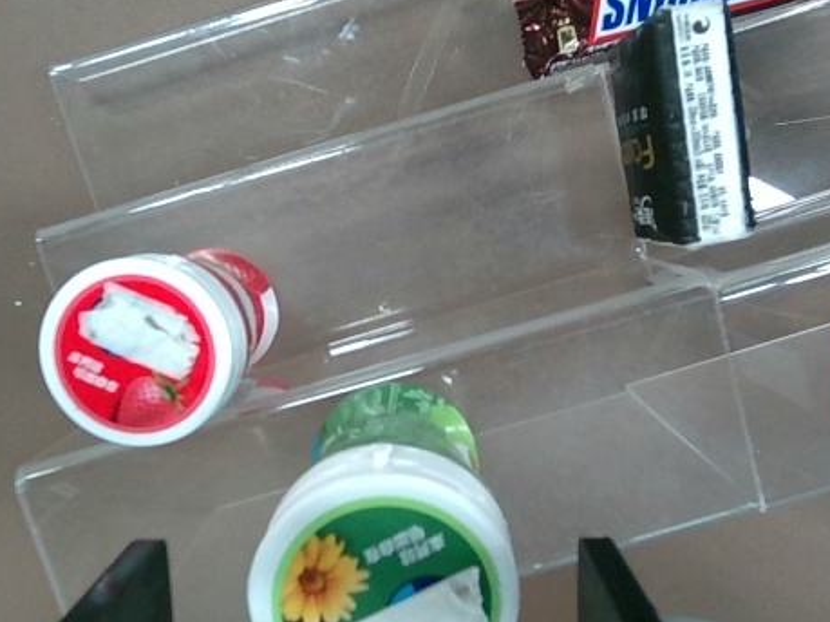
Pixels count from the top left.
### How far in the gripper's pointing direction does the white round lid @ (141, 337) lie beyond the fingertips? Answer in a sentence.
Moving straight along its axis, the tool tip reaches the level of the white round lid @ (141, 337) after 0.042 metres.

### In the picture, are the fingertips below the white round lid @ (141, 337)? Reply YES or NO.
YES.

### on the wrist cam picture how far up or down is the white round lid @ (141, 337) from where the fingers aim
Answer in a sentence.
For the arm to point straight at the white round lid @ (141, 337), its up/down shift in the gripper's own frame is 0.040 metres up.

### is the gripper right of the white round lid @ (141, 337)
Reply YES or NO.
YES

